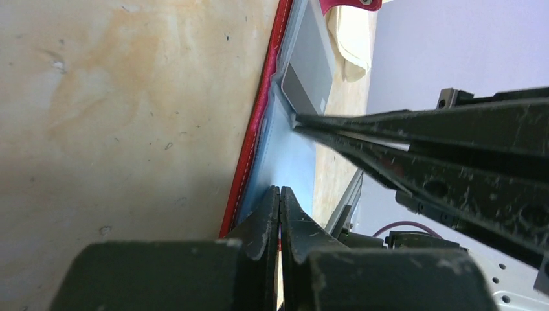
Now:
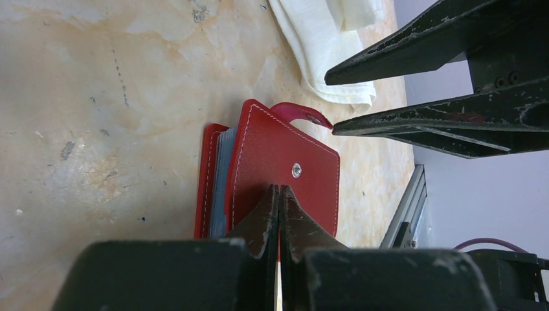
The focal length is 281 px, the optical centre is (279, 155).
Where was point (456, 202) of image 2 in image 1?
[383, 205]
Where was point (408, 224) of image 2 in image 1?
[350, 208]
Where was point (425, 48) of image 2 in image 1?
moved
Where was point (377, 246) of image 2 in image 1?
[331, 213]
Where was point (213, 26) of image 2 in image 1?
out of view
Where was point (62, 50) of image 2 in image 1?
out of view
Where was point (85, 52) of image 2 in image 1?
out of view
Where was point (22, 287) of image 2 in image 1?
[144, 16]
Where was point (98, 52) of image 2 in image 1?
out of view
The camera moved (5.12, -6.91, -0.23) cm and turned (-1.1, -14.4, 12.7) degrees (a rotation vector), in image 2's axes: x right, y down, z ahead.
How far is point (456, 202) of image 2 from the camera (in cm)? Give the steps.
Match in image 1: (383, 205)
Lens distortion: small
With the camera's turn undone = (383, 205) rotated by (1.1, 14.4, -12.7) degrees = (482, 170)
Shift in y = 170 - 202 = -32 px
Pixels from centre = 170 - 155 = 15 px
Depth = (focal length * move down - pixels from centre * move ahead) / shift = (281 * (-6.91) - 15 * (-0.23)) / (-32) = (-1941.71 - (-3.45)) / (-32) = -1938.26 / (-32) = 60.6 cm
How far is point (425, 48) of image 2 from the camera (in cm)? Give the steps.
Match in image 1: it moved, so can't triangulate
Depth by eye: about 12.1 cm
